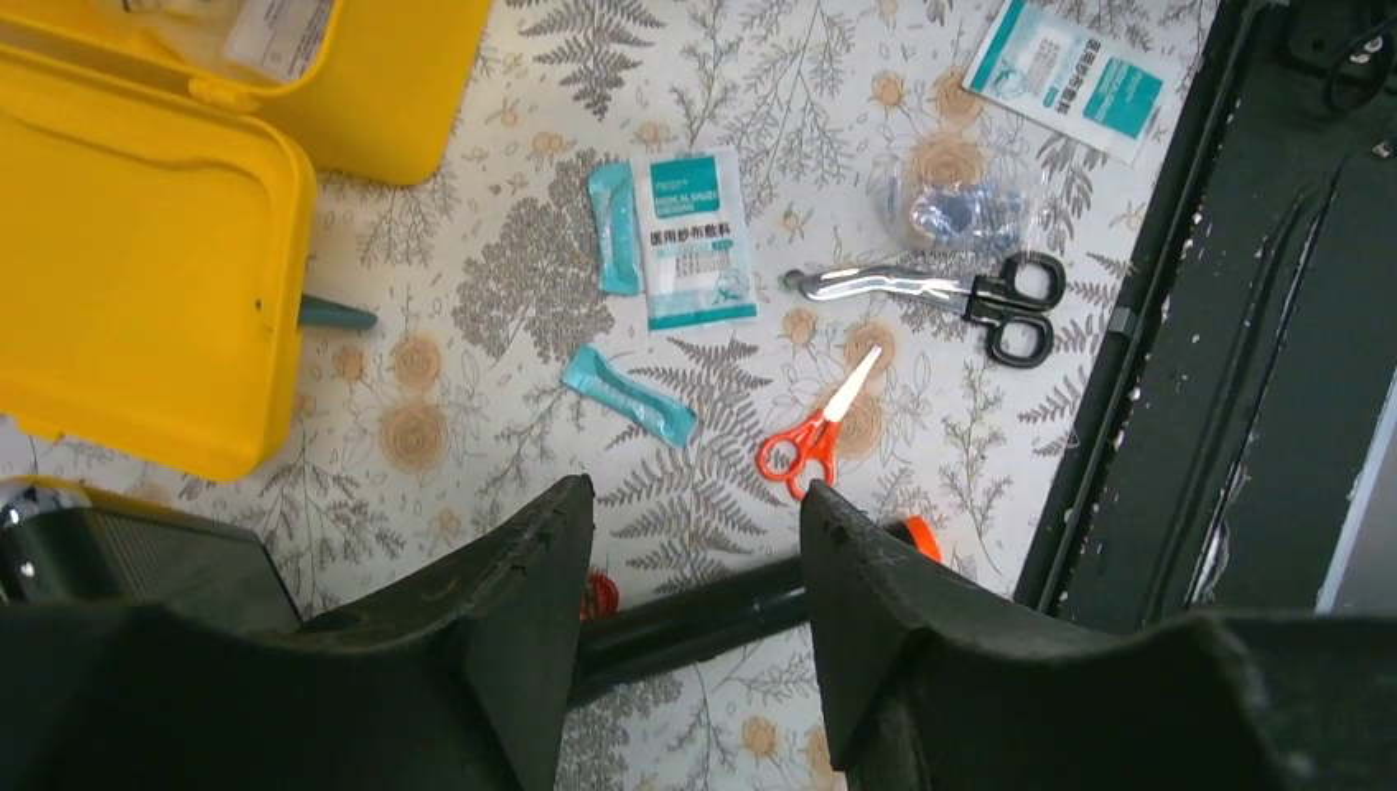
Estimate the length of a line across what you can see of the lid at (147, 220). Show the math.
Actual span ≈ 15.8 cm
Endpoints: (125, 450), (160, 92)
Span in the image = sqrt((160 - 125)^2 + (450 - 92)^2) = 360 px
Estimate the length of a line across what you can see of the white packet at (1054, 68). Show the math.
Actual span ≈ 10.1 cm
Endpoints: (987, 37), (1157, 116)
Span in the image = sqrt((1157 - 987)^2 + (116 - 37)^2) = 187 px
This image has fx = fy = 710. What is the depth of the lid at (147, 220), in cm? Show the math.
Distance from the camera = focal length * actual span / span in the image = 710 * 15.8 / 360 = 31.2 cm
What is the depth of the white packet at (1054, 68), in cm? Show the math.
Distance from the camera = focal length * actual span / span in the image = 710 * 10.1 / 187 = 38.3 cm
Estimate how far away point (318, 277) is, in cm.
40.0
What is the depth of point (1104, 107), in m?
0.38
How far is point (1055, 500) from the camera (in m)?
0.37
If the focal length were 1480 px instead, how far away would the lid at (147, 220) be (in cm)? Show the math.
Distance from the camera = focal length * actual span / span in the image = 1480 * 15.8 / 360 = 65.0 cm
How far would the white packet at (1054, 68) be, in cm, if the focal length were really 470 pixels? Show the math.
Distance from the camera = focal length * actual span / span in the image = 470 * 10.1 / 187 = 25.4 cm
